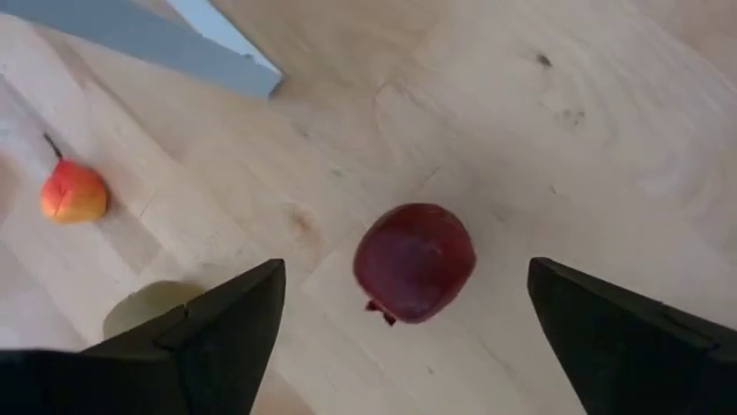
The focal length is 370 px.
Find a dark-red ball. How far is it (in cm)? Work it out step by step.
Pixel: (416, 259)
Endpoints: (378, 309), (449, 211)
Size in the image = sqrt((449 - 378)^2 + (309 - 211)^2) = 121 px
Physical size ≈ 4.7 cm
Depth = focal length * physical size / size in the image = 370 * 4.7 / 121 = 14.4 cm
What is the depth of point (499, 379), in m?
0.170
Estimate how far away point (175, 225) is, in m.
0.209
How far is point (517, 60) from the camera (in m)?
0.152
